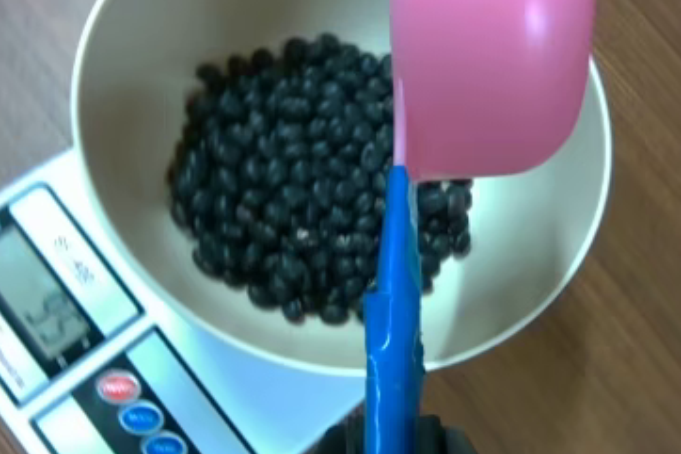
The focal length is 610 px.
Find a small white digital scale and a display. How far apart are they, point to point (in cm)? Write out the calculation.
Small white digital scale: at (160, 422), depth ~ 22.5 cm
Display: at (51, 319), depth ~ 23.0 cm
Offset in the image plane ~ 5.7 cm
Depth offset = 23.0 - 22.5 = 0.5 cm
Distance = sqrt(offset in the image plane**2 + depth offset**2) = sqrt(5.7**2 + 0.5**2) = 5.7 cm
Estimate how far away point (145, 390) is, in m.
0.227
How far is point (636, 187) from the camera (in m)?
0.324
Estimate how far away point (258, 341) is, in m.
0.180
